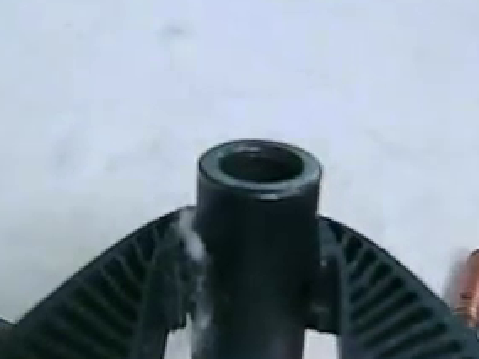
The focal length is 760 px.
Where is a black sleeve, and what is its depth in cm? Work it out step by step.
Location: (258, 253)
Edges: (186, 266), (319, 266)
Size in pixels = 319 − 186 = 133 px
True size ≈ 2.1 cm
Distance = focal length × true size ÷ size in pixels = 760 × 2.1 ÷ 133 = 12.0 cm
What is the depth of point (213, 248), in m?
0.11
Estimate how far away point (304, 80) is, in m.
0.31
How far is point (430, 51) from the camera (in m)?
0.33
